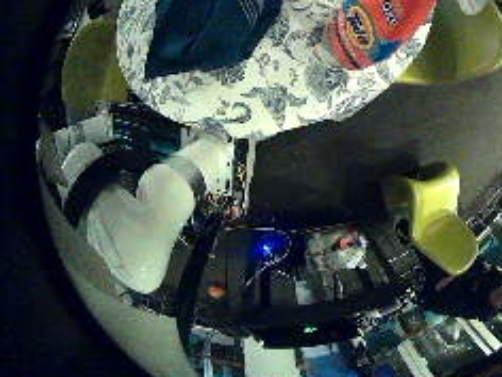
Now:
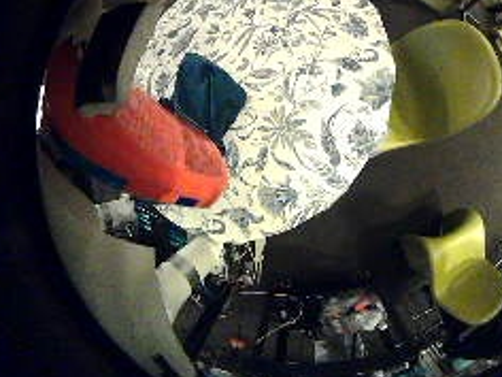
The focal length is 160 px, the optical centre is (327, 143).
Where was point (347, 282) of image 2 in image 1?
[330, 218]
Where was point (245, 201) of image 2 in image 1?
[287, 78]
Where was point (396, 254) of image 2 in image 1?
[375, 195]
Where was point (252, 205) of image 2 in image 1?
[294, 84]
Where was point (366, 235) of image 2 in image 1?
[352, 172]
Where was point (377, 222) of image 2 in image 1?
[364, 161]
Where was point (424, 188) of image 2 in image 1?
[409, 137]
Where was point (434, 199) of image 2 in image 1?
[416, 149]
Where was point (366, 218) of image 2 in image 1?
[355, 155]
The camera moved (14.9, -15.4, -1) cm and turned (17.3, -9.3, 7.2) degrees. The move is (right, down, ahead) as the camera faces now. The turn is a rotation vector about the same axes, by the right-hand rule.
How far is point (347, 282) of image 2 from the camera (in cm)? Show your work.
In image 1: (330, 218)
Lens distortion: too large to triangulate
Estimated depth ≈ 107.5 cm
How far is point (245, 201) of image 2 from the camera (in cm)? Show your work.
In image 1: (287, 78)
Lens distortion: too large to triangulate
Estimated depth ≈ 32.5 cm
